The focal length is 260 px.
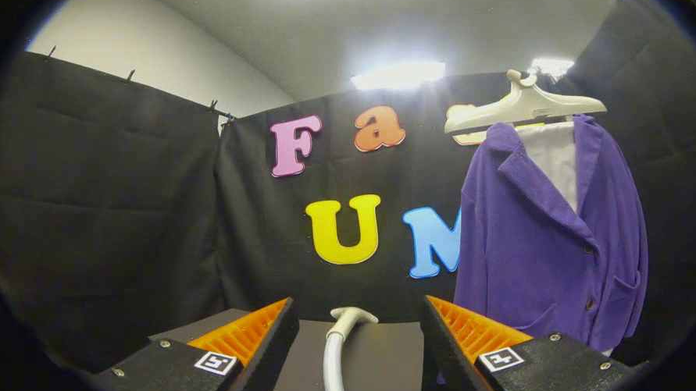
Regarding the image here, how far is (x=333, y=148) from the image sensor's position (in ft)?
3.45

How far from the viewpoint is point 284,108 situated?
1.13m

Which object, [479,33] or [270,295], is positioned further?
[479,33]

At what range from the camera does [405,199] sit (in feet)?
3.06

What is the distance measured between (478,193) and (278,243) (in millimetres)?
813

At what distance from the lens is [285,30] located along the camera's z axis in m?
1.57

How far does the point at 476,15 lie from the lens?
1417mm

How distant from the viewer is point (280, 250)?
0.98 metres

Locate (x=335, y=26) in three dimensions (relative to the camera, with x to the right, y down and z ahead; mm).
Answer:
(-113, -1544, 1623)

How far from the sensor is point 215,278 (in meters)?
0.94

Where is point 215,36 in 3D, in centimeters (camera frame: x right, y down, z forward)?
(-105.4, -142.9, 143.1)

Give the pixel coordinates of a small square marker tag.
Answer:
(217, 362)

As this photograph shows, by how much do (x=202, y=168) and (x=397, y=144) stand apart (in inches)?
34.20

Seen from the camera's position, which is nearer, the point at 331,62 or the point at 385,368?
the point at 385,368

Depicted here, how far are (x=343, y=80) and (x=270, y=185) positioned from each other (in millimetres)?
2012

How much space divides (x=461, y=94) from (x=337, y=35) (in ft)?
4.62

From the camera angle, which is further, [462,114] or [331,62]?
[331,62]

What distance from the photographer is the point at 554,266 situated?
28.8 cm
